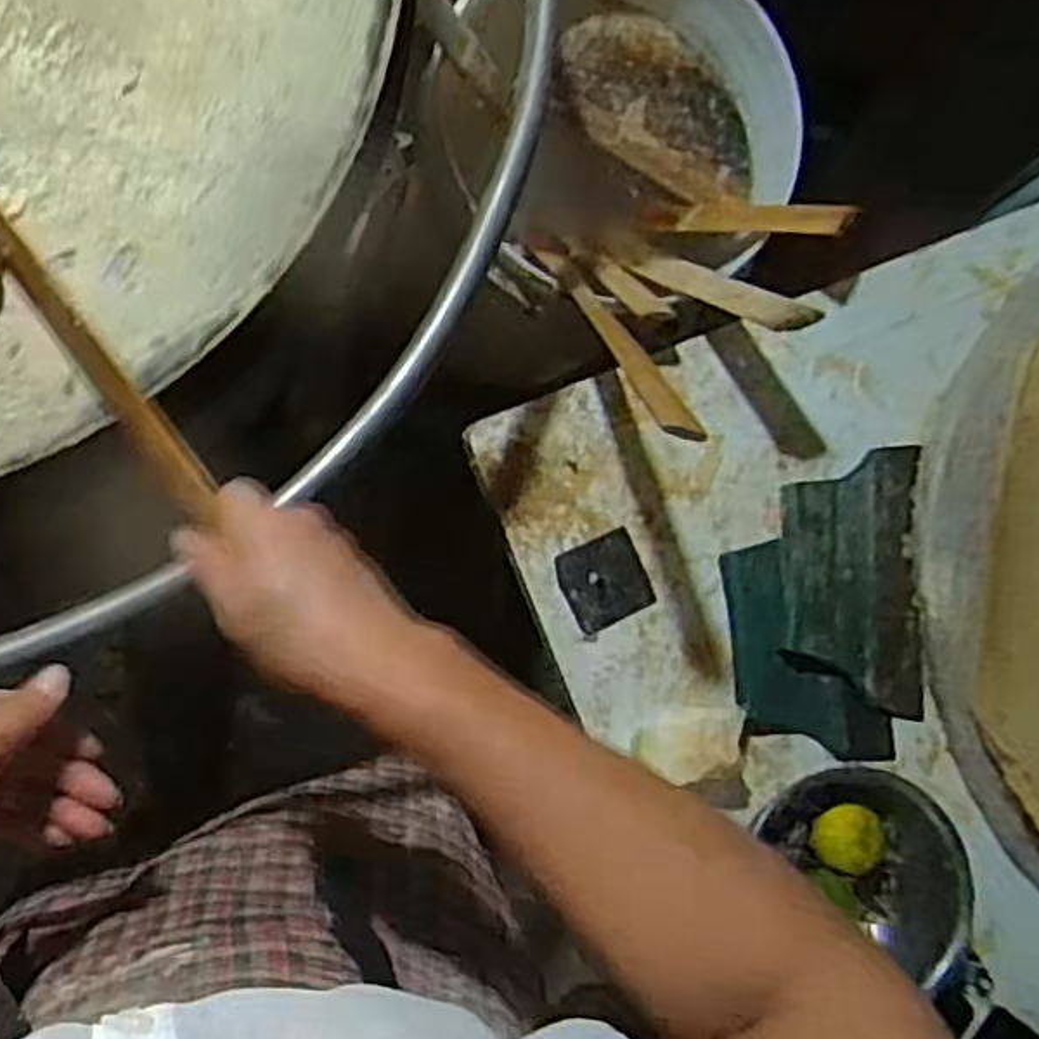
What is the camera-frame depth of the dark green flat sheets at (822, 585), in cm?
73.8
